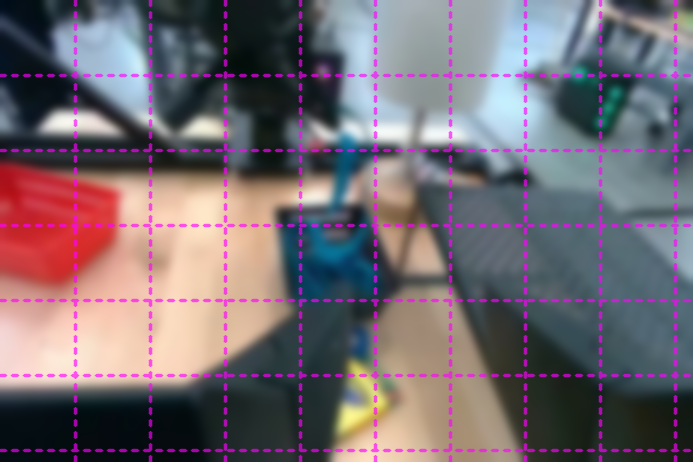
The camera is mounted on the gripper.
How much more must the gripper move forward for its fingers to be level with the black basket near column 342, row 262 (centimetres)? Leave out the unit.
31.2

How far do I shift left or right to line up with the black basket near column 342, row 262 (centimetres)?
left 5.6

